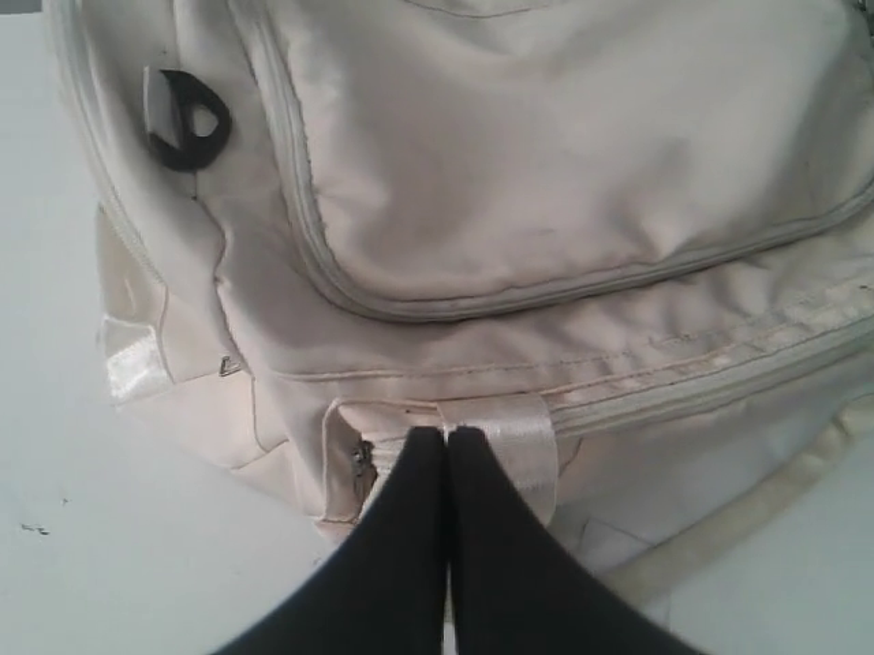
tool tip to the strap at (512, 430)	10.9 cm
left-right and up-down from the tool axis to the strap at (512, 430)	right by 2.4 cm; down by 4.9 cm
